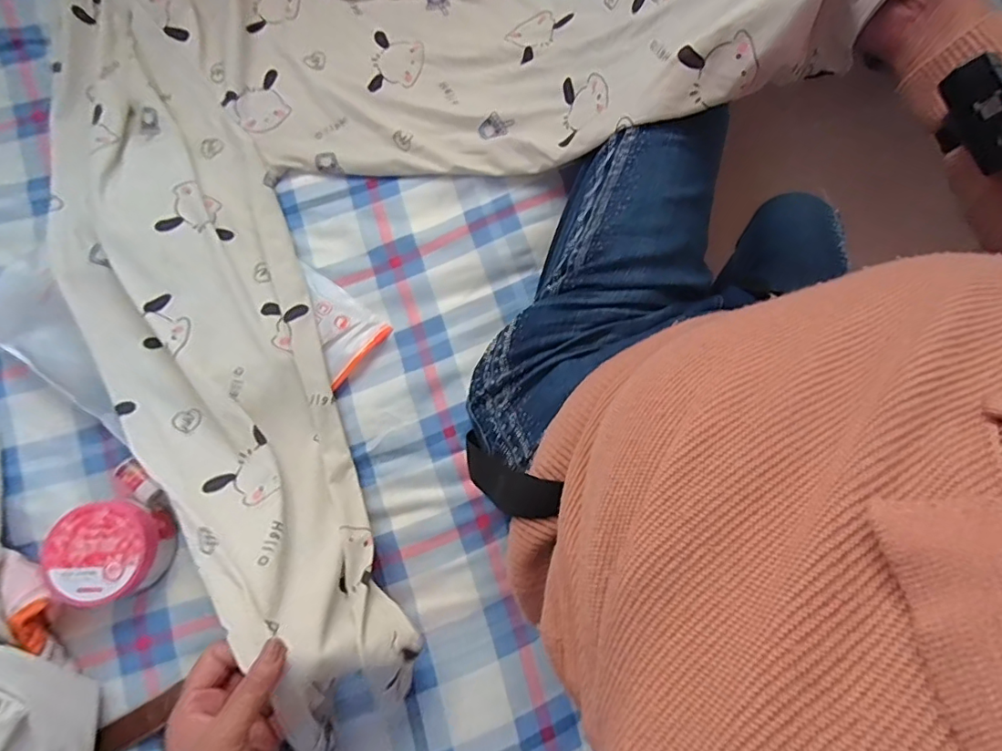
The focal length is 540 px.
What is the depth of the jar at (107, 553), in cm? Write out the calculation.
Edges: (39, 553), (174, 553)
True size ≈ 12.7 cm
Size in pixels = 174 - 39 = 135 px
Depth = focal length * true size / size in pixels = 540 * 12.7 / 135 = 50.8 cm
